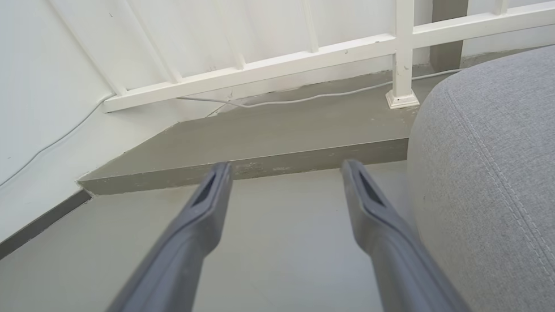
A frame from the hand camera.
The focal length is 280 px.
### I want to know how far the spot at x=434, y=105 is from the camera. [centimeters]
35.1

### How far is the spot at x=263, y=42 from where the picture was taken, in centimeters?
89.5

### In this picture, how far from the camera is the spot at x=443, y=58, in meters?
0.785

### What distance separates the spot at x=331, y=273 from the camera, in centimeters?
52.8

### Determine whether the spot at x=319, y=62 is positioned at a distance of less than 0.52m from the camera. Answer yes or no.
No

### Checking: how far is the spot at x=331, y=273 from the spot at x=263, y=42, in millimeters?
716

